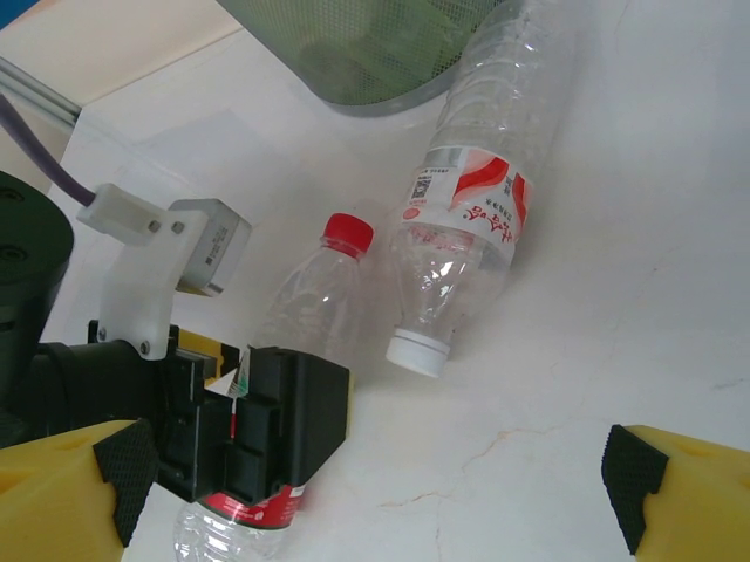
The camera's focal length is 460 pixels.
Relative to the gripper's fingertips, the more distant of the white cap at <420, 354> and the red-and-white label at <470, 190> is the red-and-white label.
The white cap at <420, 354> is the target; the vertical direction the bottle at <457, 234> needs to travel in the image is down.
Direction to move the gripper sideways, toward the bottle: right.
